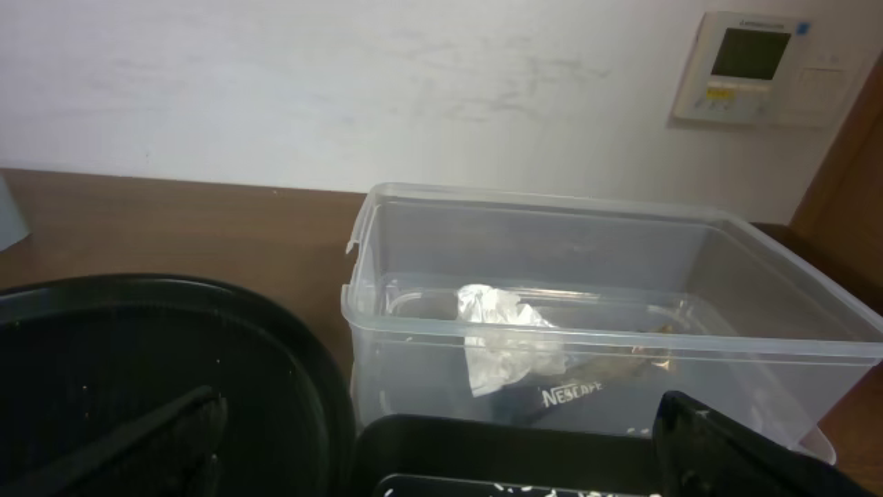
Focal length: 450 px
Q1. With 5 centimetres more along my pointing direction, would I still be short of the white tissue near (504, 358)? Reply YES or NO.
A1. YES

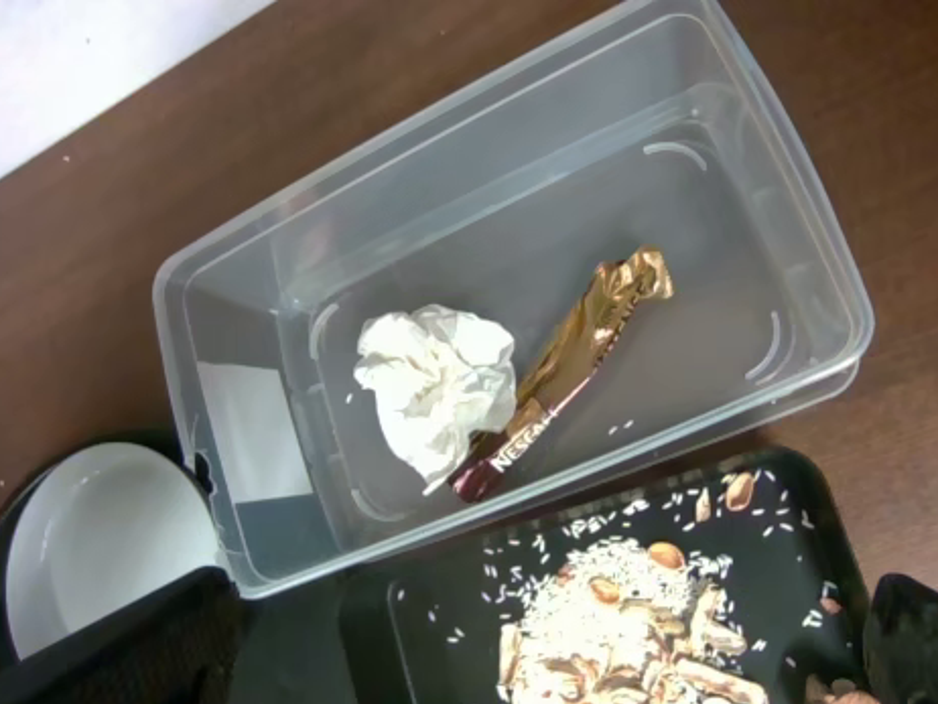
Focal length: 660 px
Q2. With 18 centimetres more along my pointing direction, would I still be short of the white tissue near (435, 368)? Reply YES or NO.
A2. YES

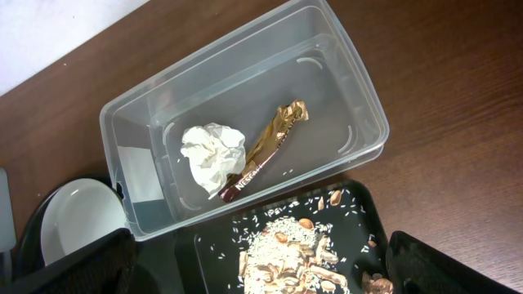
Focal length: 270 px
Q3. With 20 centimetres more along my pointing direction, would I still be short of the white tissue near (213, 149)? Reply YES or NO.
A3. YES

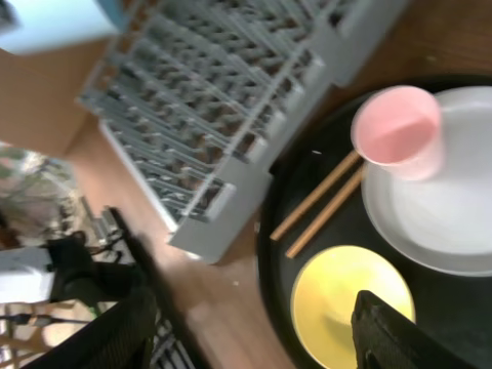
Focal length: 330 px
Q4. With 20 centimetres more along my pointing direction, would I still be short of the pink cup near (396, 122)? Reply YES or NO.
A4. YES

